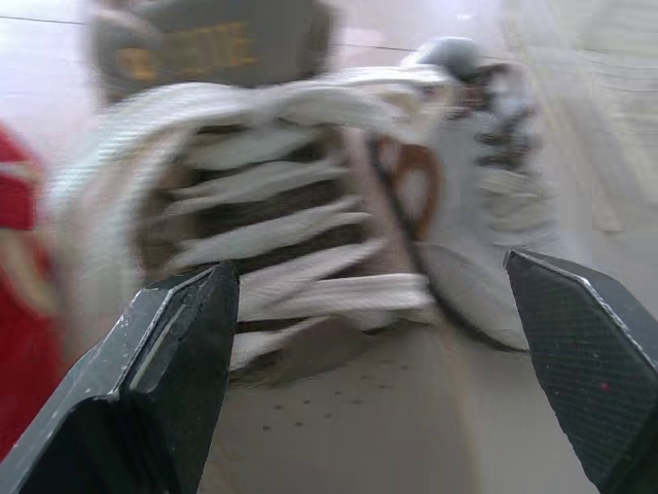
Depth-wise, pixel (117,259) or pixel (583,146): which comes first?
(A) pixel (583,146)
(B) pixel (117,259)
B
Pixel (263,327) is how far from the camera?
(A) 55 millimeters
(B) 28 millimeters
(C) 109 millimeters
C
Tell me the distance between the camera and pixel (123,142).
(A) 67 millimeters
(B) 157 millimeters
(C) 103 millimeters
C
Estimate the real-world distance between pixel (583,146) and pixel (120,150).
(A) 137 millimeters
(B) 585 millimeters
(C) 283 millimeters
(D) 1206 millimeters
C
